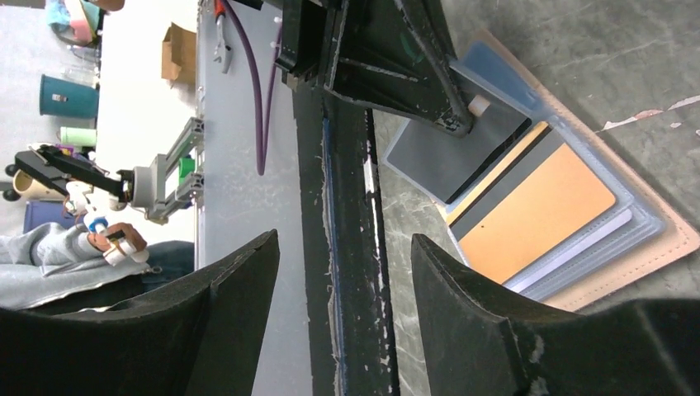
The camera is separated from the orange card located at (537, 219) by 18.8 centimeters.
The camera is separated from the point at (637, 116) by 16.8 centimeters.
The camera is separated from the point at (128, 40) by 247.5 centimeters.
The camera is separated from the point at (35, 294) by 83.6 centimeters.
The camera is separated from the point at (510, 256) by 19.8 centimeters.
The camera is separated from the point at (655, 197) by 16.1 centimeters.
